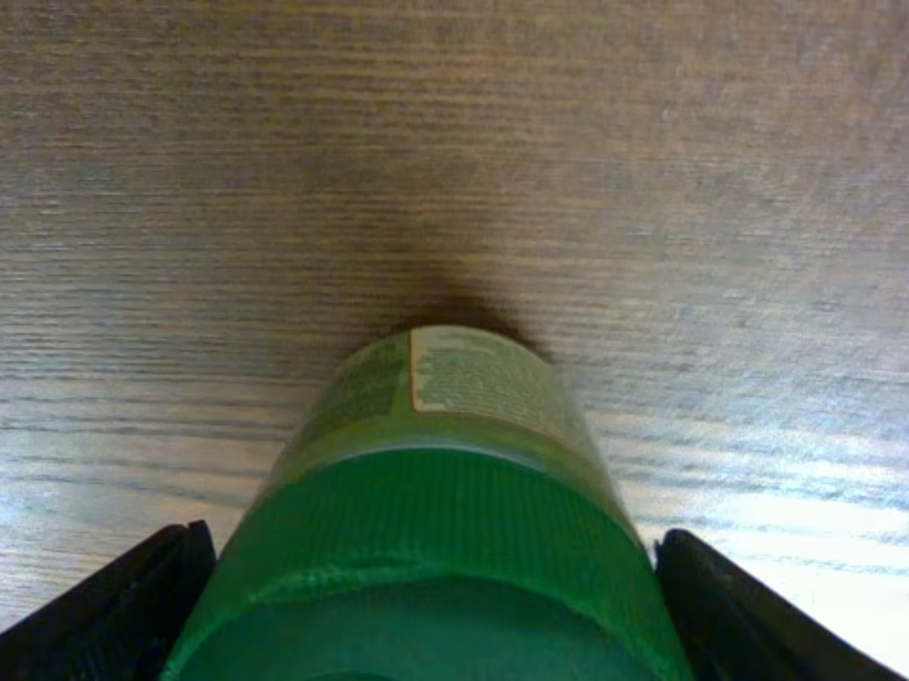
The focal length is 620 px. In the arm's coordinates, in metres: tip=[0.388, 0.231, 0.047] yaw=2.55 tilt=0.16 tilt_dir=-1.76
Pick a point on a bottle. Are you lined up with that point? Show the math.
Bottle: at (442, 494)
Where the gripper would land: (432, 423)
Gap right in the picture: about 0.004 m
Gap up in the picture: about 0.021 m, after correcting for the viewing angle (in raw pixels, the point is below the landing spot)
Picture right, in the arm's axes = (cos(yaw), sin(yaw)) = (cos(2.55), sin(2.55)) = (-0.830, 0.558)
Picture up, in the arm's axes = (-sin(yaw), cos(yaw)) = (-0.558, -0.830)
Move = gap right * picture right + gap up * picture up = 0.004 * (-0.830, 0.558) + 0.021 * (-0.558, -0.830) = (-0.015, -0.015) m
Goal = tip + move = (0.388, 0.231) + (-0.015, -0.015) = (0.373, 0.216) m
Distance to move = sqrt((-0.015)^2 + (-0.015)^2) = 0.021 m
Lined up (within 0.02 m)? 0.021 >= 0.02, so no
